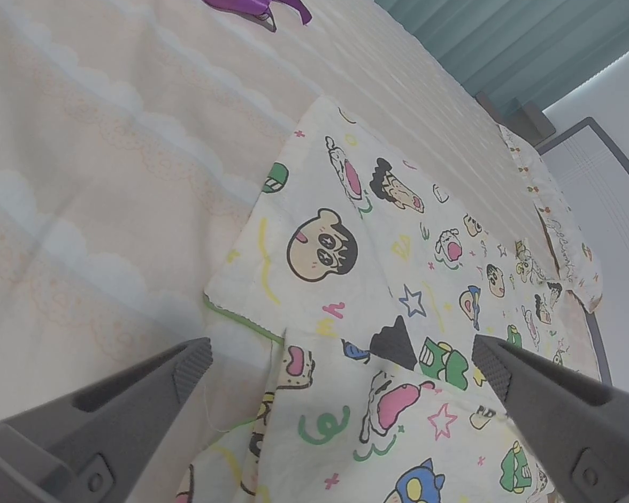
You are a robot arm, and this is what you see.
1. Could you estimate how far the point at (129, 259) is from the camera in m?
0.106
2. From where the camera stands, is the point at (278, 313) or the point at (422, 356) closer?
point at (278, 313)
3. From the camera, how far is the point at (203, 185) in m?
0.137
